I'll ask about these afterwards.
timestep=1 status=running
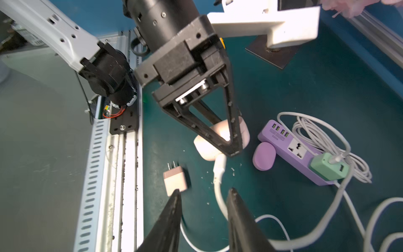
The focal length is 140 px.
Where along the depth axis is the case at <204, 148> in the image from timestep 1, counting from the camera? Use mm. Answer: 155 millimeters.
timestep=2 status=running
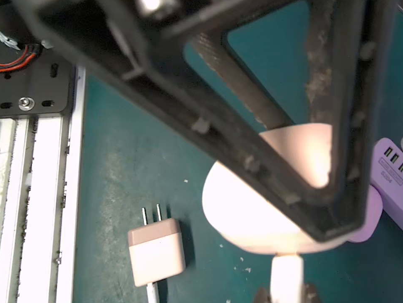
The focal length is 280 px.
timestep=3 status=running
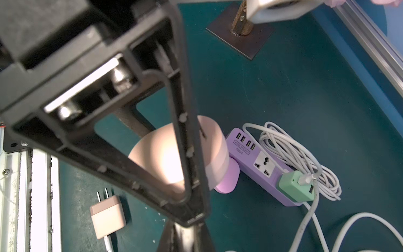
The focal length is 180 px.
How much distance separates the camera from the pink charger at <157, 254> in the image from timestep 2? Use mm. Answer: 276 millimeters.
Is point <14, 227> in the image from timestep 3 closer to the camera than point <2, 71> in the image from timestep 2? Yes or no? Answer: Yes.
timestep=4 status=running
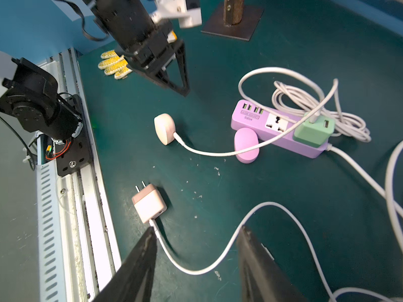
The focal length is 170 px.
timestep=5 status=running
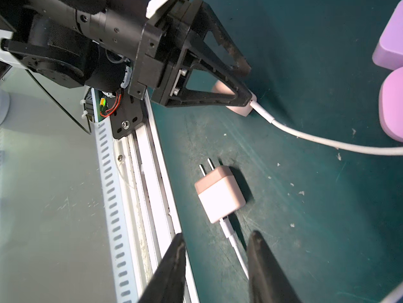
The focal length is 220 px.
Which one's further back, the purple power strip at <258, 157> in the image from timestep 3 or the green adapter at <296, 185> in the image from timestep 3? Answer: The purple power strip.
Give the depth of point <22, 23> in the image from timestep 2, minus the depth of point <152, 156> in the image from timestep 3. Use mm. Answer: 240 millimeters.
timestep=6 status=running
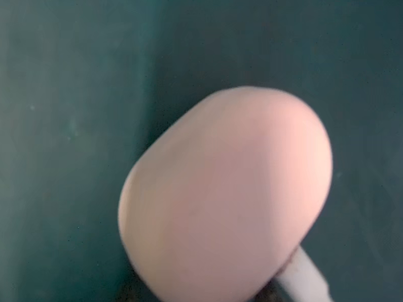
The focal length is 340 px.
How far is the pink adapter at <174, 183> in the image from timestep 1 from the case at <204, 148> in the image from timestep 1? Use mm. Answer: 183 millimeters.
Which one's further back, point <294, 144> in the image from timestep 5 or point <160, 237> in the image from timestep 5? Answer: Point <160, 237> in the image from timestep 5.
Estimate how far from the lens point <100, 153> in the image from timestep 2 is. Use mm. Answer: 334 millimeters.
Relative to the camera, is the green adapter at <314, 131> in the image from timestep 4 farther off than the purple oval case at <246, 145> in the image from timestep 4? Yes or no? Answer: No.
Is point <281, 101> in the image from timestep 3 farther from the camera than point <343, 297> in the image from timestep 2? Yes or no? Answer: Yes.
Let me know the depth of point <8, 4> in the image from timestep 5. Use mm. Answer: 184 millimeters.
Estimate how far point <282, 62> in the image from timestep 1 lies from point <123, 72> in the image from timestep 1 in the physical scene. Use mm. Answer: 479 millimeters.
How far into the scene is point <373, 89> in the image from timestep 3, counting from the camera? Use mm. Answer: 513 millimeters.
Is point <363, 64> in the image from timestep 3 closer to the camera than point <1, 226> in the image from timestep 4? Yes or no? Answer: No.
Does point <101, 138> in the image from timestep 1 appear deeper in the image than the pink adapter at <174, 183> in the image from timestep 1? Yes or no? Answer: Yes.
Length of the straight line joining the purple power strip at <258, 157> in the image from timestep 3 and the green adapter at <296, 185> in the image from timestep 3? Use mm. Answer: 71 millimeters.
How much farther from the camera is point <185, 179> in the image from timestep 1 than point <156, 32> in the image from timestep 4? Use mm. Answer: 110 millimeters.
